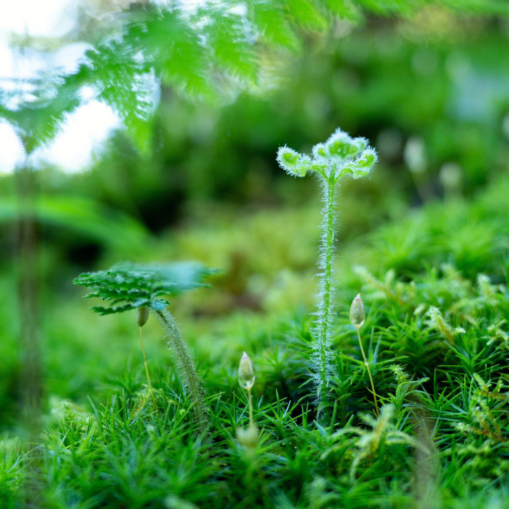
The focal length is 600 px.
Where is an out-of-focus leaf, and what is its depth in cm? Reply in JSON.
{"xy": [142, 284], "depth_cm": 8.7}
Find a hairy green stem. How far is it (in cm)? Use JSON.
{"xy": [325, 290], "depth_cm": 9.6}
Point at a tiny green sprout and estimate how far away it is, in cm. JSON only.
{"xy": [329, 176], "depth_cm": 9.5}
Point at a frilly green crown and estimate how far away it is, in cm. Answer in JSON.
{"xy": [331, 158], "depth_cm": 8.8}
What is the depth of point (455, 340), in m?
0.105
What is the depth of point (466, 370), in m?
0.098
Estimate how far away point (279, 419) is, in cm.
9.3
